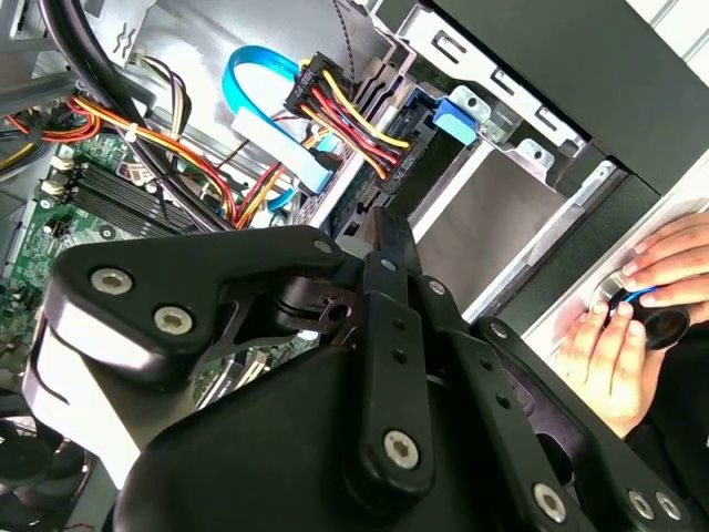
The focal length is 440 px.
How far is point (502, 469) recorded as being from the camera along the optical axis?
0.227ft

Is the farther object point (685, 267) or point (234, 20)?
point (685, 267)

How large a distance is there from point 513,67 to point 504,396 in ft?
0.36

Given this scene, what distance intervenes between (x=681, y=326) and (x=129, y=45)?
1.487 feet

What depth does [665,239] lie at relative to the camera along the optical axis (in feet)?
1.19

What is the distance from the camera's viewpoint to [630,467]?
0.09 meters

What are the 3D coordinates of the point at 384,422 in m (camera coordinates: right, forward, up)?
(0.005, 0.067, -0.024)

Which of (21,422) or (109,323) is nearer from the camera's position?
(109,323)

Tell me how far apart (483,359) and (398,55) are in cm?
19.1

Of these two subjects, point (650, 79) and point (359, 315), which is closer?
point (359, 315)

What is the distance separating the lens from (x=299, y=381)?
0.08 metres

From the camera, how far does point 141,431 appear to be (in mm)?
67

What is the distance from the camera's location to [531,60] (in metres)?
0.14

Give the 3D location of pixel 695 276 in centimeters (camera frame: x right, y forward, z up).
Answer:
(27.9, 35.4, -1.1)

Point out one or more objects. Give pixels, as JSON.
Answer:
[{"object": "flat light-blue data cable", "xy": [232, 85]}]

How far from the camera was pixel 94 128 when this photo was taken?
0.26 metres

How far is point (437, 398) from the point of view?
0.09 m

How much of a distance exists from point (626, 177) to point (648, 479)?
0.12m
